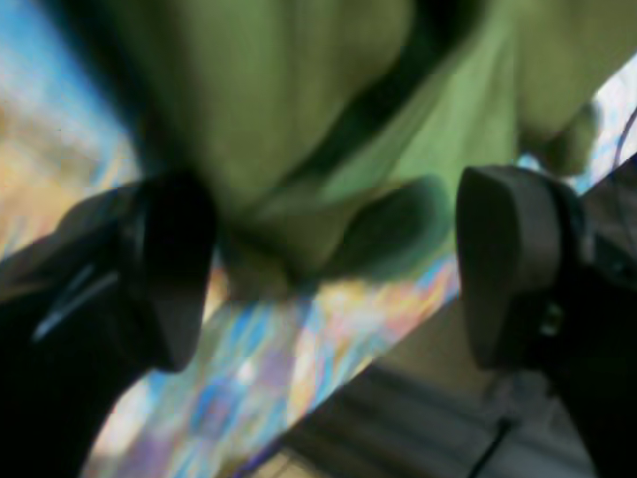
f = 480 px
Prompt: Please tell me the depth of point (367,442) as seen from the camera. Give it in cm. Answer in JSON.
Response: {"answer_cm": 28.2}

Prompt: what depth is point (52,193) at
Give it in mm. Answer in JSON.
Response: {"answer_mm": 106}

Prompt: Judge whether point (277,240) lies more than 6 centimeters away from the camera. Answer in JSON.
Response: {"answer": true}

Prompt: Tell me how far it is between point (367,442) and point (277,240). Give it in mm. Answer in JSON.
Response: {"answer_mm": 187}

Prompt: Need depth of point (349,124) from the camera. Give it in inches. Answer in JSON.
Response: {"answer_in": 6.1}

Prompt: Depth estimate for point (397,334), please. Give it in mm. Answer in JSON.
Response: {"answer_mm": 196}

